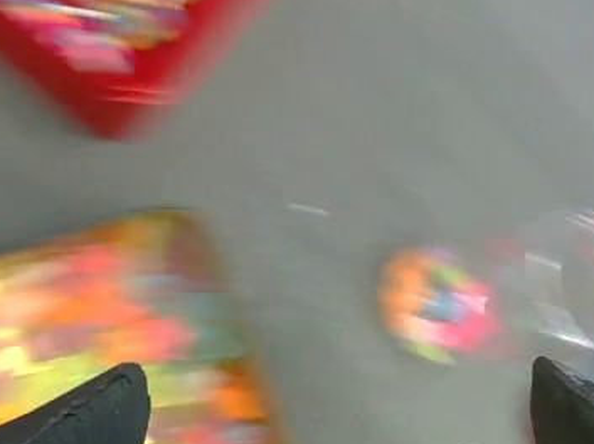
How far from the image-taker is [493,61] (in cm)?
47.5

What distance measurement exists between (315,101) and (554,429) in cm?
29.9

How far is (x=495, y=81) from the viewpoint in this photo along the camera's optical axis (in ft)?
1.55

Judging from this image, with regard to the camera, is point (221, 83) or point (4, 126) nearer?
point (4, 126)

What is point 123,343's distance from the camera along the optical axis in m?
0.30

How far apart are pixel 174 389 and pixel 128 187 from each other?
0.341ft

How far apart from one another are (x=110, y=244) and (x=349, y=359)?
0.15 metres

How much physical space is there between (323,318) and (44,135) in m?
0.17

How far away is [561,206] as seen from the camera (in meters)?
0.48

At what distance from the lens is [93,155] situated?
33.3 cm

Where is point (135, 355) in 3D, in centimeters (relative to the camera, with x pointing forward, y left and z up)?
(30.4, 7.5, -6.2)

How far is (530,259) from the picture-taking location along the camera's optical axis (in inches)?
17.78

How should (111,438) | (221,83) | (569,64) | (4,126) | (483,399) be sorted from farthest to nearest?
1. (569,64)
2. (483,399)
3. (221,83)
4. (4,126)
5. (111,438)

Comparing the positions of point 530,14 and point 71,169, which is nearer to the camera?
point 71,169

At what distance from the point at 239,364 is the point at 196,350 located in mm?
22

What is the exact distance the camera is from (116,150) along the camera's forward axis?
0.34 m

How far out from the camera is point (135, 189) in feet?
1.11

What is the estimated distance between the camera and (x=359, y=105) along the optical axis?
413 millimetres

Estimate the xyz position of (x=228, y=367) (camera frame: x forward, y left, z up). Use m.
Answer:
(0.311, 0.033, -0.070)

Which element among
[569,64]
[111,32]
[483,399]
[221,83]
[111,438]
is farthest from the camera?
[569,64]

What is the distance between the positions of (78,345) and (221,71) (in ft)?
0.55

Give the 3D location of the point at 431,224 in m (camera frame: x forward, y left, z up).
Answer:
(0.419, -0.086, -0.002)
